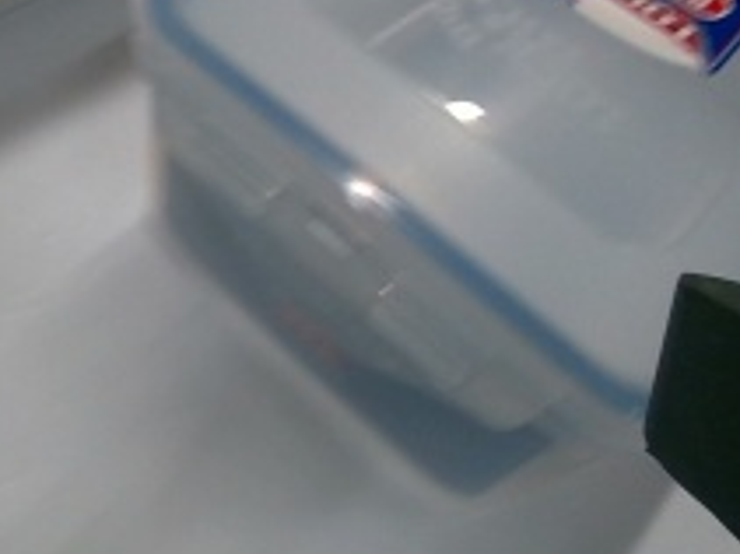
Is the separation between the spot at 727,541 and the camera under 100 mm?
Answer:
Nope.
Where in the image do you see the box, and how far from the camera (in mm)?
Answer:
562,124, 144 mm
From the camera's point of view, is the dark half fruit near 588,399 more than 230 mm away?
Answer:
No dark half fruit in view.
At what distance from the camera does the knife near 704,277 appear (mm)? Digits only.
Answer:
No knife in view.
